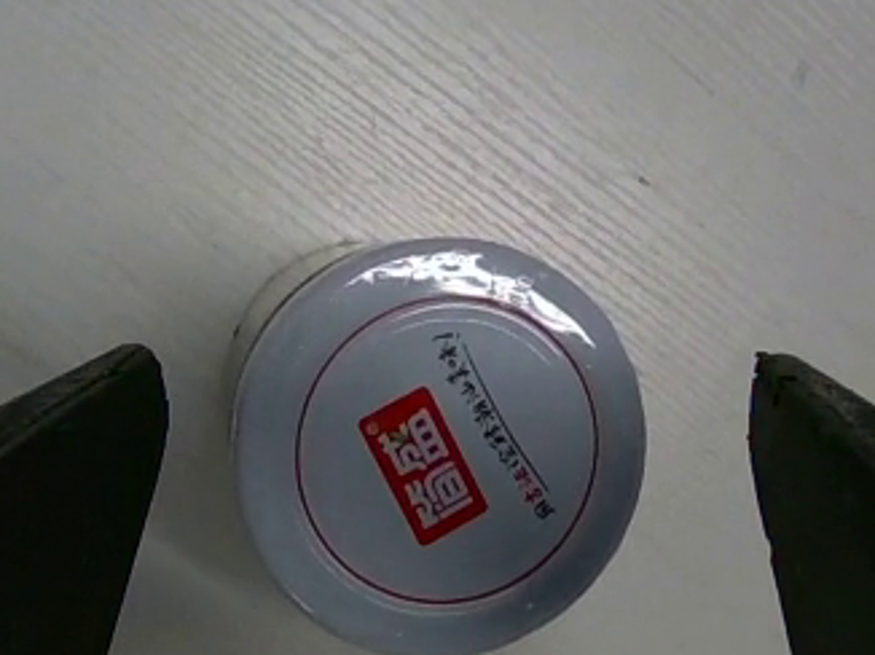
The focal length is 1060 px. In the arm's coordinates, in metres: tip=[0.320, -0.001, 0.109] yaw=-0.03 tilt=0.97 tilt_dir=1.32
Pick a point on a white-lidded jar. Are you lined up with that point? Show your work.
White-lidded jar: at (438, 441)
Where the gripper would land, going straight down: (452, 373)
Offset right in the image ≈ -0.002 m
Offset up in the image ≈ -0.010 m
Image right, in the arm's axes = (cos(yaw), sin(yaw)) = (cos(-0.03), sin(-0.03)) = (1.000, -0.030)
Image up, in the arm's axes = (-sin(yaw), cos(yaw)) = (0.030, 1.000)
Move = offset right * image right + offset up * image up = -0.002 * (1.000, -0.030) + (-0.010) * (0.030, 1.000) = (-0.002, -0.010) m
New position = tip + move = (0.320, -0.001) + (-0.002, -0.010) = (0.318, -0.011) m
Distance to move = sqrt((-0.002)^2 + (-0.010)^2) = 0.010 m
Lined up (within 0.02 m)? 0.010 < 0.02, so yes
